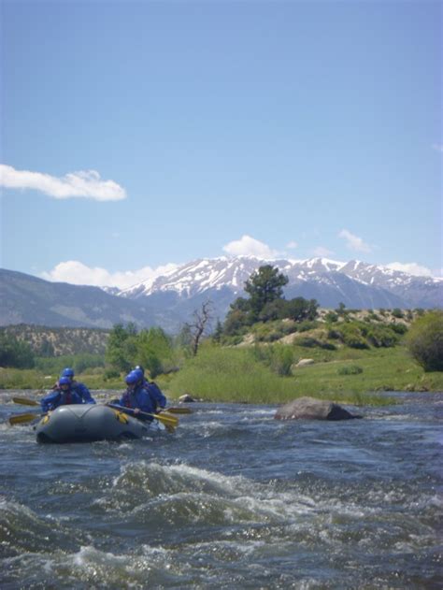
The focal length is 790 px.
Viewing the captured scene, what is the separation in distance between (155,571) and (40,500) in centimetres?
405

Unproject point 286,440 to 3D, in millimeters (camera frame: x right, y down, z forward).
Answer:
(1585, 3558, 19375)

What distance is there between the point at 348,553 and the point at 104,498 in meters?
4.28

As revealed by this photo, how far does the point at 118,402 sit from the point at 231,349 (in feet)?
60.4

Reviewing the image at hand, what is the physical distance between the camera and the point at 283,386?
35000mm

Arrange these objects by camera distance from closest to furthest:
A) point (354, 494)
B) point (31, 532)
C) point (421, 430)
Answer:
point (31, 532)
point (354, 494)
point (421, 430)

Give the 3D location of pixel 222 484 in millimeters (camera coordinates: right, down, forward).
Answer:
(22, 3026, 12664)

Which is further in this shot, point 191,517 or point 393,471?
point 393,471

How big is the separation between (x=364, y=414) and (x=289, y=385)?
28.9 feet

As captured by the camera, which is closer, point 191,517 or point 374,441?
point 191,517

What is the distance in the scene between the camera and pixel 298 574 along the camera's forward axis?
8.16m

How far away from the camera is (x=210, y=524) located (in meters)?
10.3

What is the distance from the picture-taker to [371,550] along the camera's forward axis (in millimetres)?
9039

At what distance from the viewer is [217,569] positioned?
27.4 ft

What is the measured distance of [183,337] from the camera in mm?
67750

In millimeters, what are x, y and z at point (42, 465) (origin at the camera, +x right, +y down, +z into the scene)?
(-3450, 3278, 15305)

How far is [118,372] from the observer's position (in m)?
71.6

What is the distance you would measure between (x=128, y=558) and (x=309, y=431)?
43.8 feet

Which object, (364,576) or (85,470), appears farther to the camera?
(85,470)

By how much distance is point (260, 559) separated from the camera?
8.69m

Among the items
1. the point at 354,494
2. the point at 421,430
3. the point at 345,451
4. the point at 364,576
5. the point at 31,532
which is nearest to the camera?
the point at 364,576

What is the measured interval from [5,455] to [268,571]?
1000 cm

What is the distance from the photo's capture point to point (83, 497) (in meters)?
12.0
